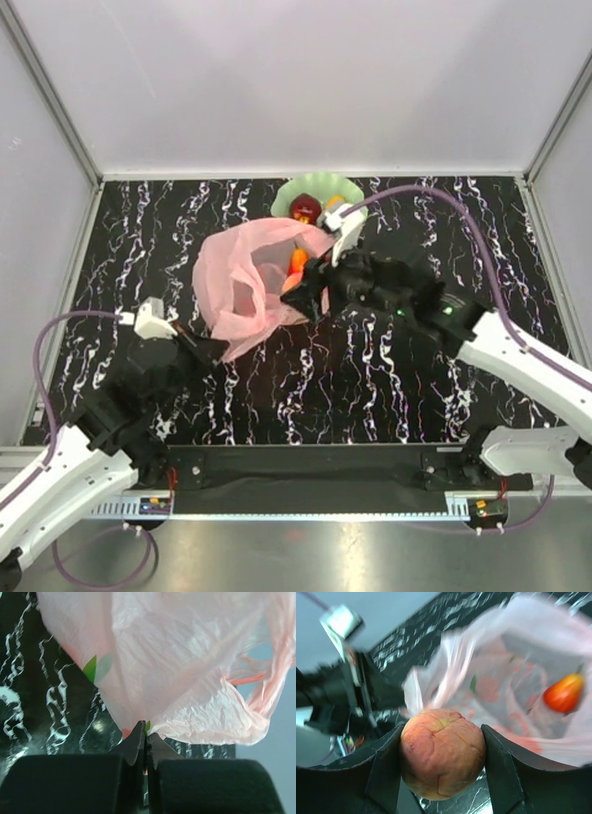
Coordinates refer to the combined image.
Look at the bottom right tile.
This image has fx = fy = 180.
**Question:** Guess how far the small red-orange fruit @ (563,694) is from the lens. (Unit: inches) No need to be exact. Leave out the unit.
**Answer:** 15

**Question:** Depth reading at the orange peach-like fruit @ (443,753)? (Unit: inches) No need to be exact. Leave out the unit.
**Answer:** 4

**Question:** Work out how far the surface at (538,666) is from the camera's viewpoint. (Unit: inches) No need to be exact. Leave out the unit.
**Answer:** 17

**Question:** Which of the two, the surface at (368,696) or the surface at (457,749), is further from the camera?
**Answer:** surface at (368,696)

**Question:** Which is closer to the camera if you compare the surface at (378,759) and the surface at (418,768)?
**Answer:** surface at (378,759)

